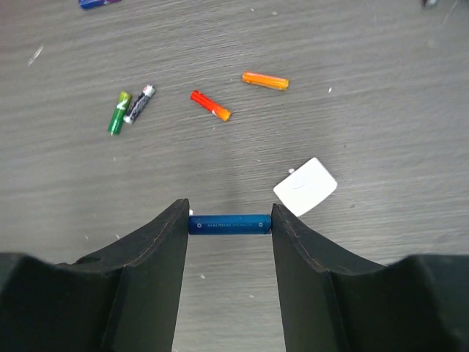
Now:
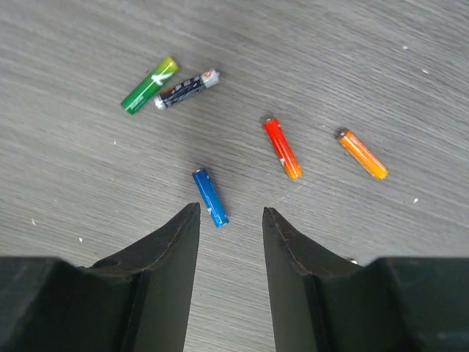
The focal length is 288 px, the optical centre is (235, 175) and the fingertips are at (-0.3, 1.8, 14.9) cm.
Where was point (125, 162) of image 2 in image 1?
[125, 168]
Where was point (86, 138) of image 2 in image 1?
[98, 165]
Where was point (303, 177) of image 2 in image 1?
[237, 118]
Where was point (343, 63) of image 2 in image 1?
[221, 39]
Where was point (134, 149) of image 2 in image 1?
[126, 157]
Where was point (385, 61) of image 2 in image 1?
[245, 23]
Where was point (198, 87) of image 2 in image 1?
[143, 98]
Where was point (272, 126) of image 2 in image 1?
[195, 95]
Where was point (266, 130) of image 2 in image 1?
[194, 100]
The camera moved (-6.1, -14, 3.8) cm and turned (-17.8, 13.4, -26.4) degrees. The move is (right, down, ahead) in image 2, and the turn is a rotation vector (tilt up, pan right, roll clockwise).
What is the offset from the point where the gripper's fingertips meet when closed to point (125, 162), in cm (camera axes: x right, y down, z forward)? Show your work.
Same point in image 1: (125, 168)
Lens distortion: small
With the camera's turn undone = (125, 168) rotated by (17.8, -13.4, 26.4) degrees = (67, -9)
Parallax in y = -9 − 162 = -171 px
Pixels from centre = -9 − 175 = -184 px
Depth = (focal length × move down − pixels from centre × move ahead) / parallax = (288 × (-14) − (-184) × 3.8) / (-171) = (-4032 − (-699.2)) / (-171) = -3332.8 / (-171) = 19.5 cm
Right of the camera = (x − centre x) × depth / focal length = (125 − 235) × 19.5 / 288 = -7.4 cm
Down from the camera = (y − centre y) × depth / focal length = (162 − 175) × 19.5 / 288 = -0.9 cm
Offset = (right, down, depth) − fingertips = (-7.4, -0.9, 19.5) − (-0.3, 1.8, 14.9) = (-7.1, -2.7, 4.6) cm
Would the fingertips close on that exact spot? no
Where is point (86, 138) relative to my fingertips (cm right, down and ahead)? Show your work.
Same point in image 1: (98, 165)
Lens distortion: small
With the camera's turn undone = (98, 165) rotated by (17.8, -13.4, 26.4) degrees = (33, -33)
Parallax in y = -33 − 138 = -171 px
Pixels from centre = -33 − 175 = -208 px
Depth = (focal length × move down − pixels from centre × move ahead) / parallax = (288 × (-14) − (-208) × 3.8) / (-171) = (-4032 − (-790.4)) / (-171) = -3241.6 / (-171) = 19.0 cm
Right of the camera = (x − centre x) × depth / focal length = (86 − 235) × 19.0 / 288 = -9.8 cm
Down from the camera = (y − centre y) × depth / focal length = (138 − 175) × 19.0 / 288 = -2.4 cm
Offset = (right, down, depth) − fingertips = (-9.8, -2.4, 19.0) − (-0.3, 1.8, 14.9) = (-9.5, -4.2, 4.1) cm
Would the fingertips close on that exact spot? no
